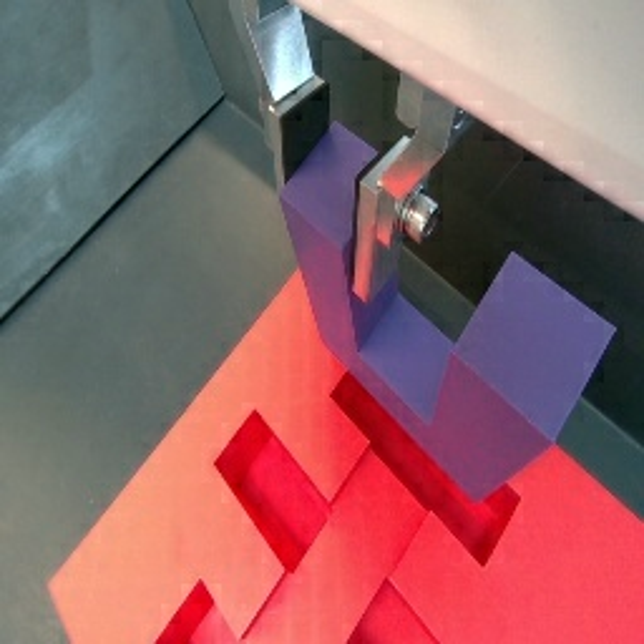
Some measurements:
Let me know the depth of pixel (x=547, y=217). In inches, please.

9.3

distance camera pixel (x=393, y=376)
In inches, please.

7.1

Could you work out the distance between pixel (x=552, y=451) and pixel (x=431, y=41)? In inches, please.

7.5

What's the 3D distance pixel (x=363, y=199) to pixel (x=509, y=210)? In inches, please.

7.1

